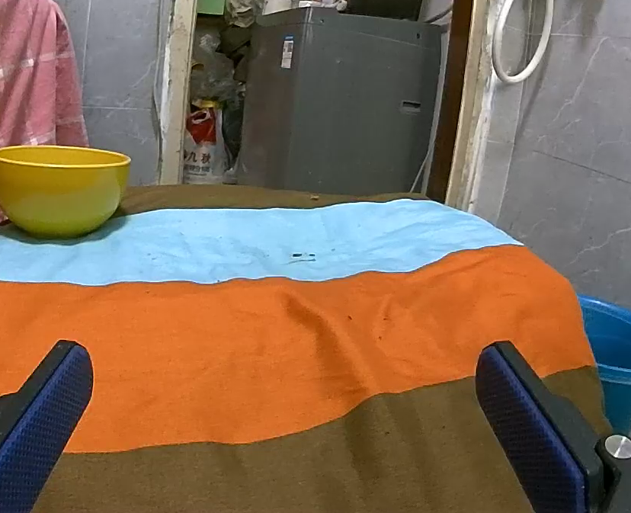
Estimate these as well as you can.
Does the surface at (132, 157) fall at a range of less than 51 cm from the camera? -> no
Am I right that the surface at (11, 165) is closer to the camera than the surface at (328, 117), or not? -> yes
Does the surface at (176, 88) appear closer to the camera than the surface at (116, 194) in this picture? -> no
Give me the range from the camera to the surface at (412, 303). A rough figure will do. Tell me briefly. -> 33 cm, roughly.
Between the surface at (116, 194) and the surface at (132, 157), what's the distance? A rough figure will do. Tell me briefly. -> It comes to 49 cm.
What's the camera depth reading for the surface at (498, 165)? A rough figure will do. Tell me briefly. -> It's about 112 cm away.
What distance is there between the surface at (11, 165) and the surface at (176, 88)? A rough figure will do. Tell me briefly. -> Estimated: 57 cm.
